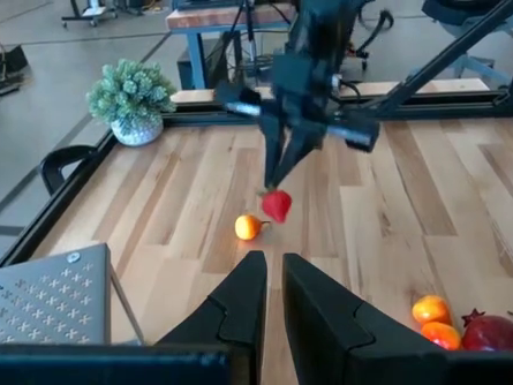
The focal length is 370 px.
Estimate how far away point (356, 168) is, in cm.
57.5
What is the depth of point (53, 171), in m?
0.628
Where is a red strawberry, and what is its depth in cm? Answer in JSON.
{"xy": [276, 199], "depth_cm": 38.2}
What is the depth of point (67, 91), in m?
3.594
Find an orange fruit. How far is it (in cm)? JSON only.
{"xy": [429, 310], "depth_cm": 34.4}
